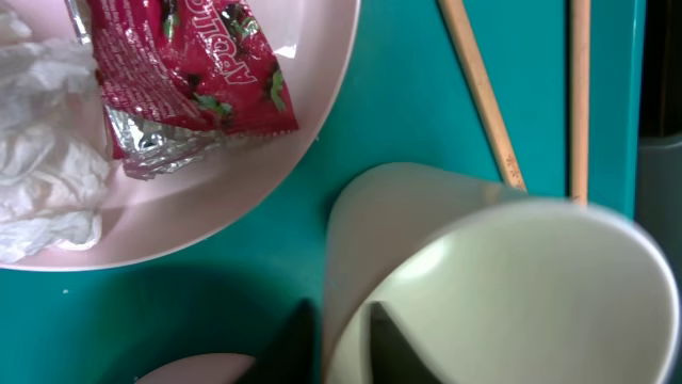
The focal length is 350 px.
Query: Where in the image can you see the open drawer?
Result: I can't find the open drawer in this picture.
Query: Where in the image do you see the small white round cup, and how far from the camera (in cm)?
Result: column 501, row 288, 13.1 centimeters
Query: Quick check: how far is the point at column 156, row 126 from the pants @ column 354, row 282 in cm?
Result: I don't see the pants anywhere in the frame.
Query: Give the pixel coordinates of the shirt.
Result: I can't tell, because I don't see any shirt.
